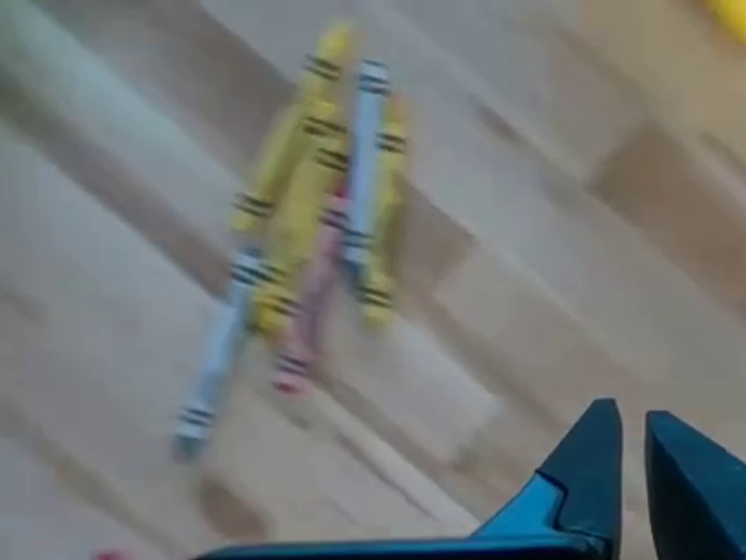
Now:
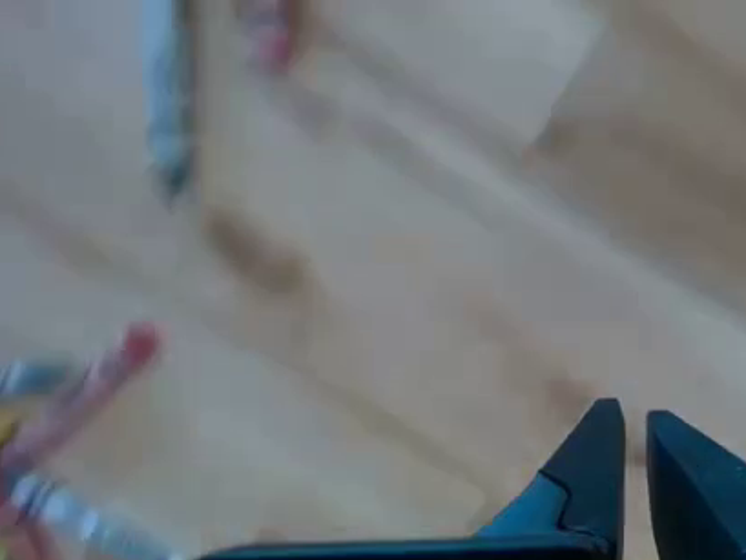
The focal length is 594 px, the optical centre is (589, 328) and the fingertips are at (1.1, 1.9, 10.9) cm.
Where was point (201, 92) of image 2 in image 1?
[231, 399]
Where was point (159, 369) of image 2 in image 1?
out of view
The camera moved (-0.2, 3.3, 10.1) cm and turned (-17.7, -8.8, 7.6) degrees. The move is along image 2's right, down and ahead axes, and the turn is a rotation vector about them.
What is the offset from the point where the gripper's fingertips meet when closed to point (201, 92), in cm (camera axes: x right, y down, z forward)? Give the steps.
In image 1: (231, 399)
Lens distortion: small
Without the rotation = (231, 399) rotated by (17.7, 8.8, -7.6) degrees = (345, 254)
Disparity in y = 254 − 92 = 162 px
Pixels from centre = 254 − 328 = -74 px
Depth = (focal length × move down − pixels from centre × move ahead) ÷ disparity = (594 × 3.3 − (-74) × 10.1) ÷ 162 = (1960.2 − (-747.4)) ÷ 162 = 2707.6 ÷ 162 = 16.7 cm
Right of the camera ≈ -11.1 cm
Down from the camera ≈ -6.7 cm
Offset = (right, down, depth) − fingertips = (-11.1, -6.7, 16.7) − (1.1, 1.9, 10.9) = (-12.2, -8.6, 5.8) cm
Between the fingers? no
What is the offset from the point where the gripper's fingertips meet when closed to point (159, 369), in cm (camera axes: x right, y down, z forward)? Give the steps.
In image 1: out of view, so can't triangulate
Depth ≈ 19.9 cm
Right of the camera ≈ -14.6 cm
Down from the camera ≈ 1.4 cm
Offset = (right, down, depth) − fingertips = (-14.6, 1.4, 19.9) − (1.1, 1.9, 10.9) = (-15.7, -0.5, 9.0) cm
Between the fingers? no
